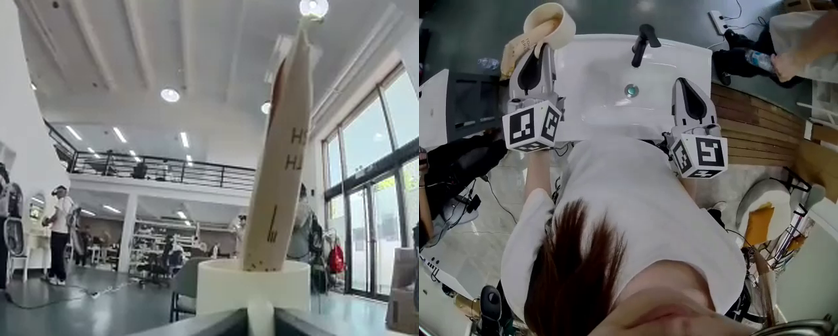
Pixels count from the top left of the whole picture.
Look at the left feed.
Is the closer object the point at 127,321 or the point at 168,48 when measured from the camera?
the point at 127,321

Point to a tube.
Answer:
(278, 159)

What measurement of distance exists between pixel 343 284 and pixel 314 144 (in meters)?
4.413

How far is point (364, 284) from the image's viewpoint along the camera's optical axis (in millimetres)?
2899

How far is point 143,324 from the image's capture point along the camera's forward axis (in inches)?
70.67

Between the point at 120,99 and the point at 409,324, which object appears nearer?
the point at 409,324

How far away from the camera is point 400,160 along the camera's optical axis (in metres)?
2.713

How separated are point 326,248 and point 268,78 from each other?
15.303 feet

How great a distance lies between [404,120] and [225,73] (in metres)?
5.298

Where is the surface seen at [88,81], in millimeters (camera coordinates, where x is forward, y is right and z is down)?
(7227, -4410, -3178)

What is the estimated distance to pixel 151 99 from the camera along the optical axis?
7.823m

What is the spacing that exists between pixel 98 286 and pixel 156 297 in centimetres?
119.2

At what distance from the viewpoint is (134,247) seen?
19.904 feet

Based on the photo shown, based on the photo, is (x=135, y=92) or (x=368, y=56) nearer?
(x=368, y=56)

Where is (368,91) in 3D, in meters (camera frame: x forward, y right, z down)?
(3.948, 3.601, -2.030)

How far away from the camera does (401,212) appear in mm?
2453

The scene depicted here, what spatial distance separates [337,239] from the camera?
12.616ft

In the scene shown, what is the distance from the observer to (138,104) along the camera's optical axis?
778.9 centimetres
